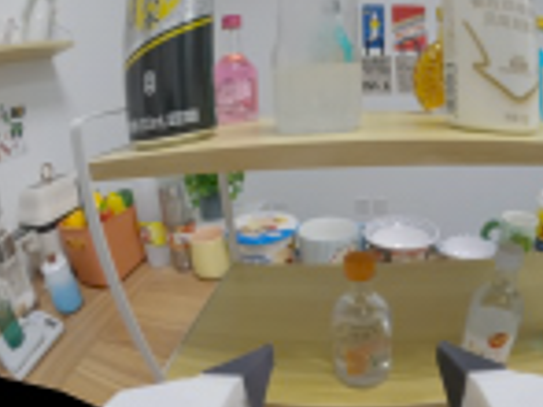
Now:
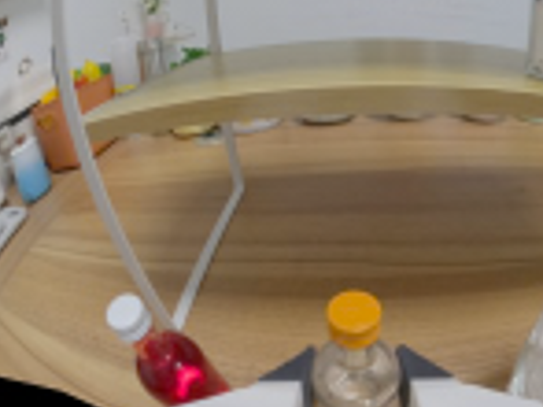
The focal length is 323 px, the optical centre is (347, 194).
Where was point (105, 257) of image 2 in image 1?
hidden
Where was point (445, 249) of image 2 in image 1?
out of view
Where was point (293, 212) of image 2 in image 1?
hidden
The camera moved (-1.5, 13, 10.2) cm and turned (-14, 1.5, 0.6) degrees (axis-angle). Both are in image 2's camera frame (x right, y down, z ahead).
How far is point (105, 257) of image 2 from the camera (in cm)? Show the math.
In image 1: hidden, so can't triangulate
Depth by eye ~ 26.0 cm
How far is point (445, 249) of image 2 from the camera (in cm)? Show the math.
In image 1: out of view, so can't triangulate
Depth by eye ~ 26.6 cm
